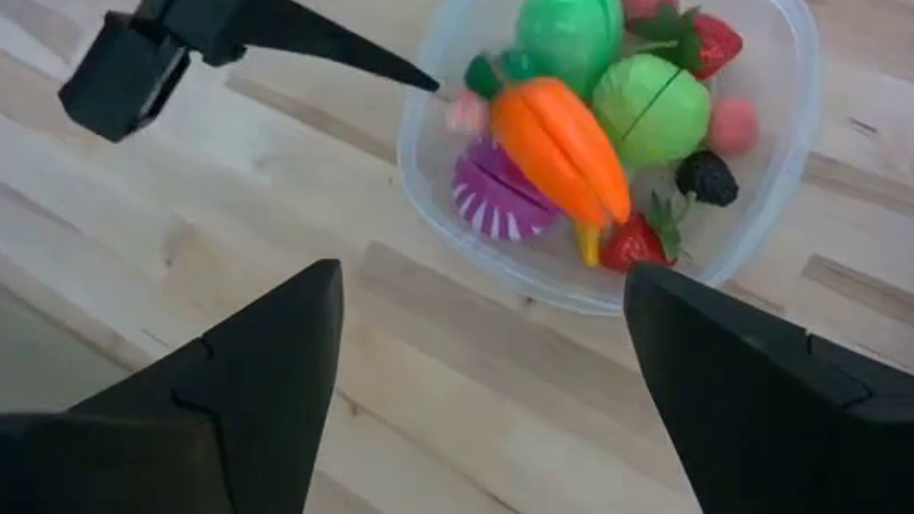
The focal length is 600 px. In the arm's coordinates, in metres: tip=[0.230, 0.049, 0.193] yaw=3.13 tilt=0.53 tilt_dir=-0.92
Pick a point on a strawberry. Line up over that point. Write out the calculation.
Strawberry: pixel (648, 239)
Where the gripper would land: (596, 246)
Error right in the image ≈ 0.023 m
Error up in the image ≈ 0.003 m
Image right, in the arm's axes = (cos(yaw), sin(yaw)) = (cos(3.13), sin(3.13)) = (-1.000, 0.012)
Image up, in the arm's axes = (-sin(yaw), cos(yaw)) = (-0.012, -1.000)
Move = error right * image right + error up * image up = 0.023 * (-1.000, 0.012) + 0.003 * (-0.012, -1.000) = (-0.023, -0.003) m
Goal = tip + move = (0.230, 0.049) + (-0.023, -0.003) = (0.207, 0.046) m
Length of the move = sqrt((-0.023)^2 + (-0.003)^2) = 0.023 m
Already lined up (within 0.02 m)? 0.023 >= 0.02, so no
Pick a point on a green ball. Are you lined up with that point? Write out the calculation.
Green ball: pixel (570, 24)
Where the gripper would land: (596, 246)
Error right in the image ≈ -0.008 m
Error up in the image ≈ 0.099 m
Image right, in the arm's axes = (cos(yaw), sin(yaw)) = (cos(3.13), sin(3.13)) = (-1.000, 0.012)
Image up, in the arm's axes = (-sin(yaw), cos(yaw)) = (-0.012, -1.000)
Move = error right * image right + error up * image up = -0.008 * (-1.000, 0.012) + 0.099 * (-0.012, -1.000) = (0.007, -0.099) m
Goal = tip + move = (0.230, 0.049) + (0.007, -0.099) = (0.237, -0.050) m
Length of the move = sqrt(0.007^2 + (-0.099)^2) = 0.099 m
Lined up (within 0.02 m)? 0.099 >= 0.02, so no
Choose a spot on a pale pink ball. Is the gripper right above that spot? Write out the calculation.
Pale pink ball: pixel (732, 133)
Where the gripper would land: (596, 246)
Error right in the image ≈ 0.061 m
Error up in the image ≈ 0.054 m
Image right, in the arm's axes = (cos(yaw), sin(yaw)) = (cos(3.13), sin(3.13)) = (-1.000, 0.012)
Image up, in the arm's axes = (-sin(yaw), cos(yaw)) = (-0.012, -1.000)
Move = error right * image right + error up * image up = 0.061 * (-1.000, 0.012) + 0.054 * (-0.012, -1.000) = (-0.062, -0.053) m
Goal = tip + move = (0.230, 0.049) + (-0.062, -0.053) = (0.168, -0.004) m
Length of the move = sqrt((-0.062)^2 + (-0.053)^2) = 0.082 m
Lined up (within 0.02 m)? 0.082 >= 0.02, so no
